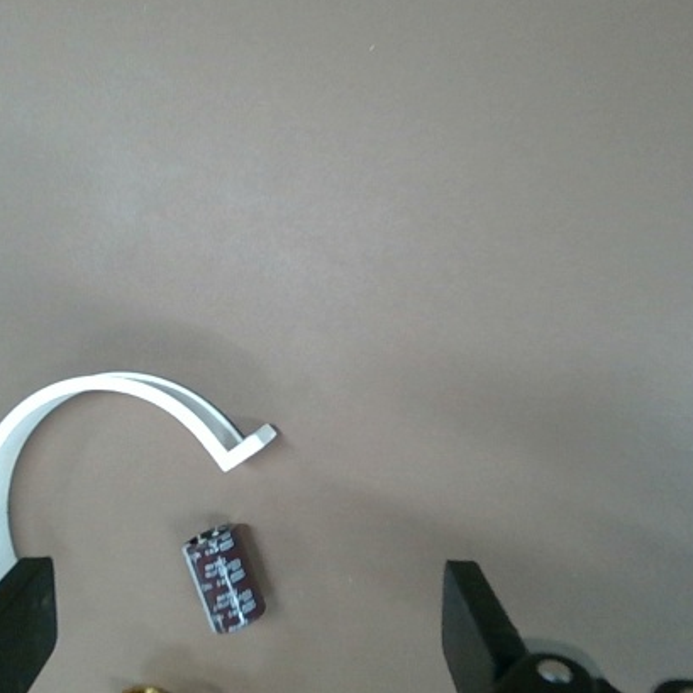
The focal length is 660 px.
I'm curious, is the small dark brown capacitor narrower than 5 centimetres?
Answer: yes
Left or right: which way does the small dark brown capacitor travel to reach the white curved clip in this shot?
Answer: left
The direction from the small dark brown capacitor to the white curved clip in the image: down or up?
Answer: up
